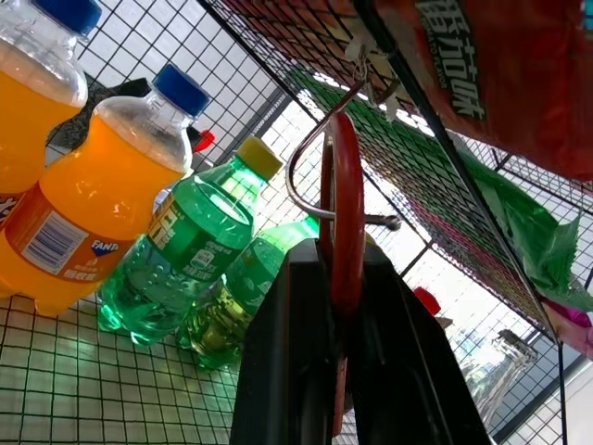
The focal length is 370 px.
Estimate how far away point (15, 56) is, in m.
0.154
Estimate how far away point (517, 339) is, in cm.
26.8
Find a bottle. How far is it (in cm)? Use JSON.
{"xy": [200, 231], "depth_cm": 22.5}
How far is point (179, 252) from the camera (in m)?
0.226
